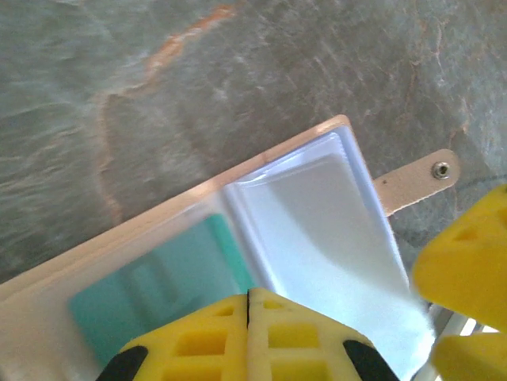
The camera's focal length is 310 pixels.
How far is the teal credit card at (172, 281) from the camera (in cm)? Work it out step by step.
Physical size ~ 5.5 cm
Edge pixels: (81, 329), (239, 248)
Apparent size = sqrt((239 - 81)**2 + (329 - 248)**2) = 178 px
Distance = focal length * physical size / apparent size = 310 * 5.5 / 178 = 9.6 cm
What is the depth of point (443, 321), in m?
0.191
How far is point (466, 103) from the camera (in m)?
0.270
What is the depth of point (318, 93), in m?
0.160
